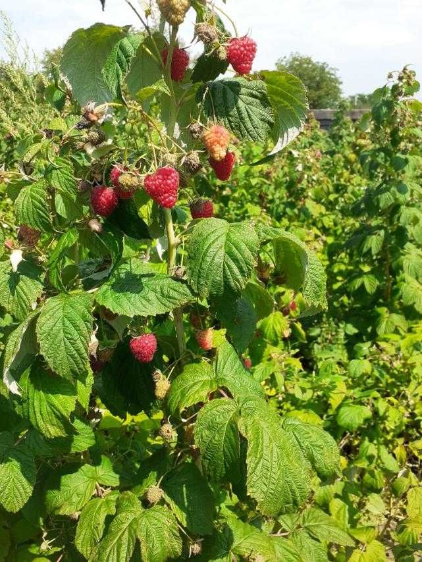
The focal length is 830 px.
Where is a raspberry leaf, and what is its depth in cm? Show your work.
Position in the image: (272, 460)
Endpoints: (252, 398), (288, 511)
Apparent size = √((288 - 252)² + (511 - 398)²) = 119 px
Physical size ≈ 7.5 cm
Depth = focal length × physical size / apparent size = 830 × 7.5 / 119 = 52.3 cm
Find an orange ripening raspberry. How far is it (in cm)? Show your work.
Position in the image: (216, 141)
Endpoints: (216, 125), (218, 161)
Apparent size = √((218 - 216)² + (161 - 125)²) = 36 px
Physical size ≈ 2.2 cm
Depth = focal length × physical size / apparent size = 830 × 2.2 / 36 = 50.7 cm
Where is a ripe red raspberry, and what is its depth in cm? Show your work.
Position in the image: (163, 186)
Endpoints: (160, 168), (166, 208)
Apparent size = √((166 - 160)² + (208 - 168)²) = 40 px
Physical size ≈ 2.5 cm
Depth = focal length × physical size / apparent size = 830 × 2.5 / 40 = 51.9 cm
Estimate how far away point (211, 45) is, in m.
0.514
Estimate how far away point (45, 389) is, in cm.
55.0
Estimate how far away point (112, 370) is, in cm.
61.0
